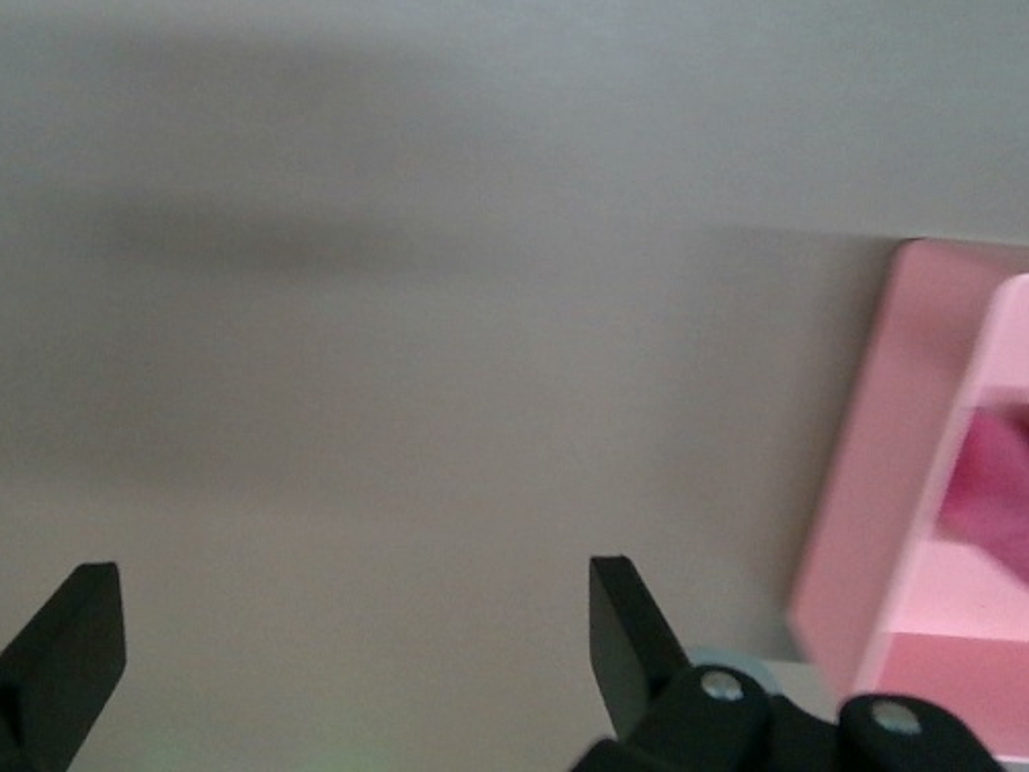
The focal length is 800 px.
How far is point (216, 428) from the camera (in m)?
0.527
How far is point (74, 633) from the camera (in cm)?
12.8
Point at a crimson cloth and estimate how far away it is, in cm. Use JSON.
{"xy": [997, 502], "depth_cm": 49.4}
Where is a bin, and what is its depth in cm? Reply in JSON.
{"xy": [861, 551], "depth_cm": 50.8}
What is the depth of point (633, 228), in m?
0.487
